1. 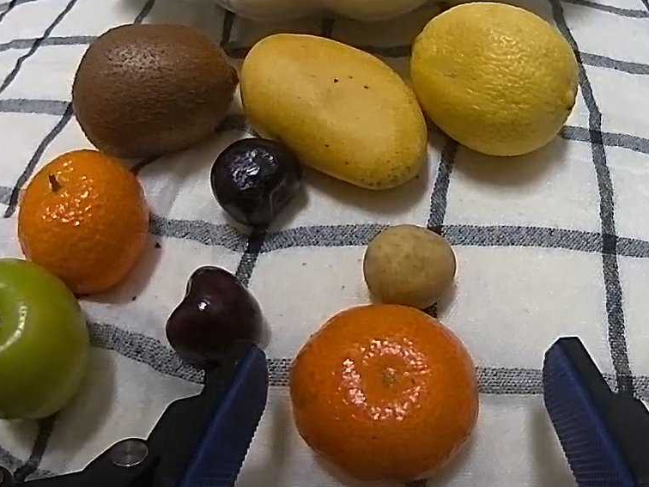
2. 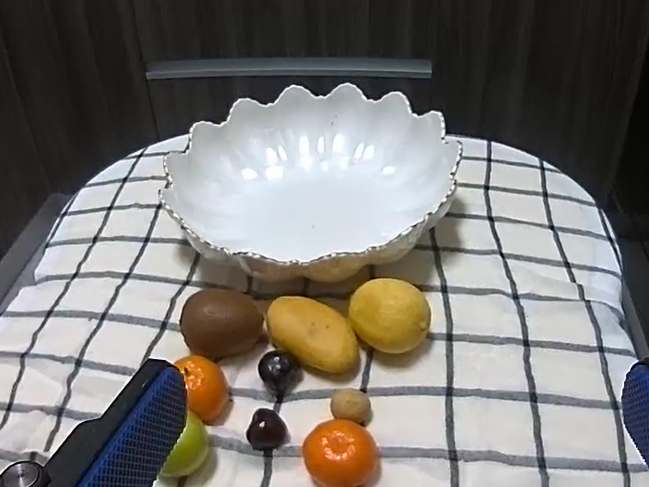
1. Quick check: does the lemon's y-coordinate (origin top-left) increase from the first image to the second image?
Yes
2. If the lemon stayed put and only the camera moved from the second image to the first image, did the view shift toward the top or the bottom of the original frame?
The bottom
